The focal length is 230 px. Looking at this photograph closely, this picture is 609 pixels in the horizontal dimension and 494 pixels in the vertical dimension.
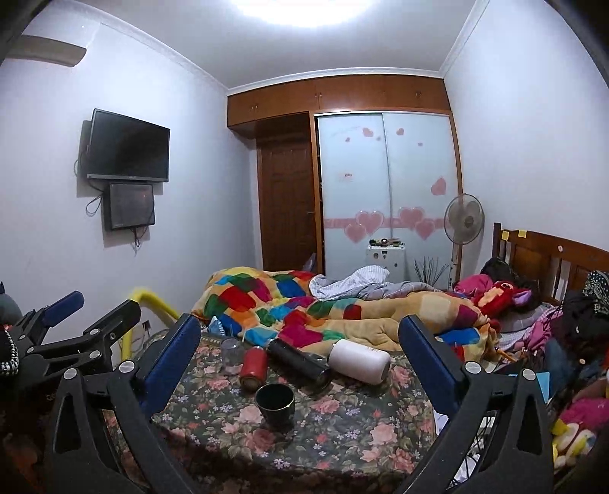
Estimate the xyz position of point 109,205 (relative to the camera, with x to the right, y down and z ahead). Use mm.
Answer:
(-1077, -262, 1014)

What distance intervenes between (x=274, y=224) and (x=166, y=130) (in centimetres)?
191.7

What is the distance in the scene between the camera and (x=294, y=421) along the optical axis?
374 millimetres

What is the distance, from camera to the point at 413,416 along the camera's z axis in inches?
13.30

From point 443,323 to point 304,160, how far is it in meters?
2.603

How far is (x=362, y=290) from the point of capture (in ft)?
3.396

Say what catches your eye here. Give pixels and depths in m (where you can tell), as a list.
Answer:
- red can (253, 367): 0.480 m
- wooden headboard (552, 258)
- black flask (301, 363): 0.486 m
- white bottle (360, 360): 0.454 m
- clear glass (231, 352)

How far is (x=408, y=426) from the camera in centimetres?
31.5

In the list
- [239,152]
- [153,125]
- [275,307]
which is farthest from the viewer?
[239,152]

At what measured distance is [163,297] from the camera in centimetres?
153.5

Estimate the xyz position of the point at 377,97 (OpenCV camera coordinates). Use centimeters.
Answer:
(82.4, -158.0, 192.9)

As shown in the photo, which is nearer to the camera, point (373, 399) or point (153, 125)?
point (373, 399)

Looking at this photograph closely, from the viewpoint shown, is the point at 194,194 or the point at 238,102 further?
the point at 238,102

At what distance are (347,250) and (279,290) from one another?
1253 millimetres

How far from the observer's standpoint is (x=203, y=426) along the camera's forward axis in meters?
0.350

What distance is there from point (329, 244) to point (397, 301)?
155.3 centimetres

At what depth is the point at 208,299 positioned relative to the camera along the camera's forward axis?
3.508 ft

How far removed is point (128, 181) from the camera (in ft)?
3.785
